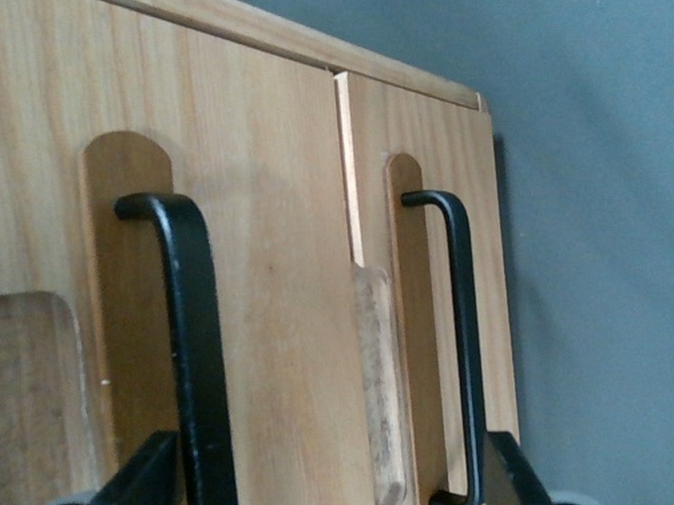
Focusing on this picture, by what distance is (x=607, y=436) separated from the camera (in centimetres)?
32.7

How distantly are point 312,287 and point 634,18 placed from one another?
255 millimetres

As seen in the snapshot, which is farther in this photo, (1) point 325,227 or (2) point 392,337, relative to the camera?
(2) point 392,337

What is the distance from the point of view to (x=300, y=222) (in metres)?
0.226

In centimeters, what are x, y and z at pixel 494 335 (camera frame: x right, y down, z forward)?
(10.4, 5.6, 33.7)

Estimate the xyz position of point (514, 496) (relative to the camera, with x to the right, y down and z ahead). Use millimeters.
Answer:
(37, 51, 104)

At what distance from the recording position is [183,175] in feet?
0.614

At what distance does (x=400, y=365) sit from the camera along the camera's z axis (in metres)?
0.264

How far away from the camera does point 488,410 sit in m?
0.323

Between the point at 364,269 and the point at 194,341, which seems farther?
the point at 364,269

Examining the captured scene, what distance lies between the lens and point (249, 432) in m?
0.197

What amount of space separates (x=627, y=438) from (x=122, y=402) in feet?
1.012

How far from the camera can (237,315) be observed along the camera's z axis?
199mm

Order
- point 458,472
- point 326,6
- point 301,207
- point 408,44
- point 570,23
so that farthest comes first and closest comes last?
point 326,6 → point 408,44 → point 570,23 → point 458,472 → point 301,207

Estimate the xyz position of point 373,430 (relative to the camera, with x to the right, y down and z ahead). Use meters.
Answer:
(0.018, 0.089, 0.253)

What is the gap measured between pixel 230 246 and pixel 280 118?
2.45 inches

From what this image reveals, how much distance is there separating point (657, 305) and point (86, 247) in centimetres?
30.9

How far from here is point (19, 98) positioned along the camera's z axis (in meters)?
0.151

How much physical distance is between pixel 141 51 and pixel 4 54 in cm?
4.2

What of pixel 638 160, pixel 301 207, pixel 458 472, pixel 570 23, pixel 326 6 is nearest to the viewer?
pixel 301 207

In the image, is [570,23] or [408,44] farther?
[408,44]

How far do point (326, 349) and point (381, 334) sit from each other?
1.59 inches

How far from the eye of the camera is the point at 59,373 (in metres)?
0.155
